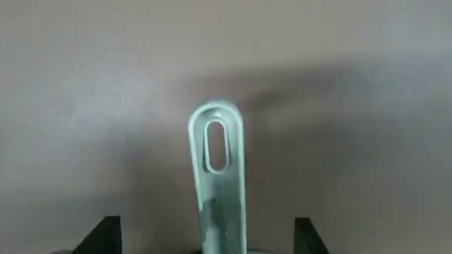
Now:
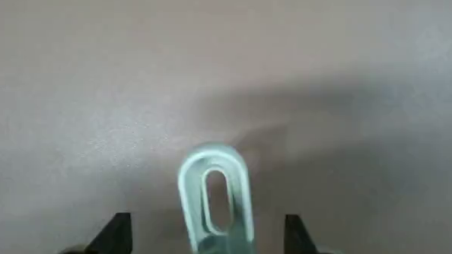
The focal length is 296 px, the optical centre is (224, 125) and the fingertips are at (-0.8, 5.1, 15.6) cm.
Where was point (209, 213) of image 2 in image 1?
[208, 156]
